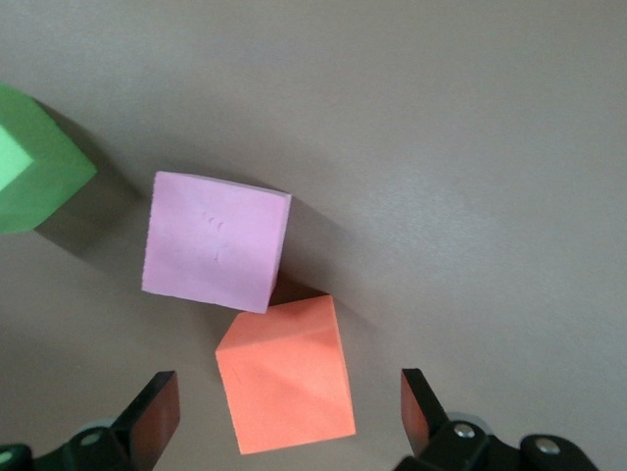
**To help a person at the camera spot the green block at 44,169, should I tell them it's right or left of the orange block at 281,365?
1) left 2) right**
1

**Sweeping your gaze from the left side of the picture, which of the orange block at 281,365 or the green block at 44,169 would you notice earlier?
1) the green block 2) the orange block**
1

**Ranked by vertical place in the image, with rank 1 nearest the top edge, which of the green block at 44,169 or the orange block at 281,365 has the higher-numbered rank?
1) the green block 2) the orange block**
2

